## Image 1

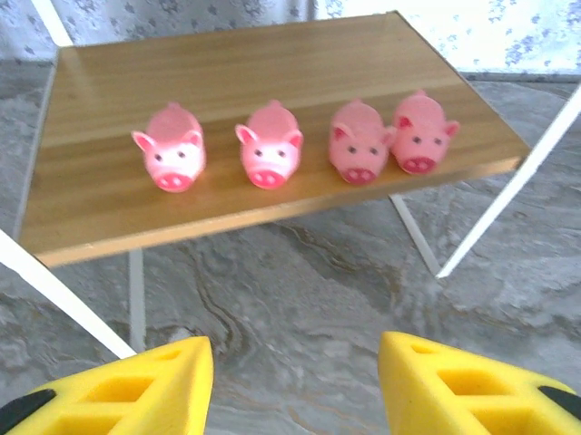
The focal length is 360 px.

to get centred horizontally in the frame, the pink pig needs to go left.
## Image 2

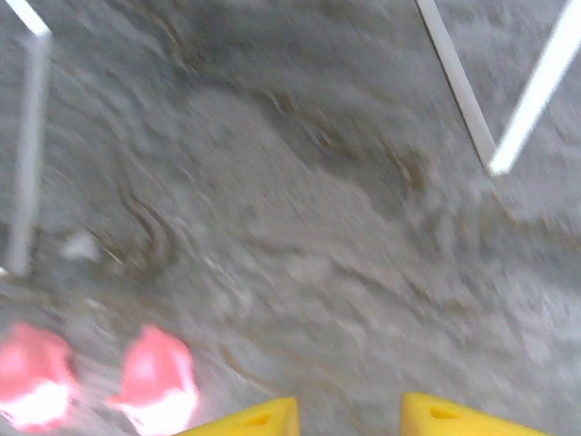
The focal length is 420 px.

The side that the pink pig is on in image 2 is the left.
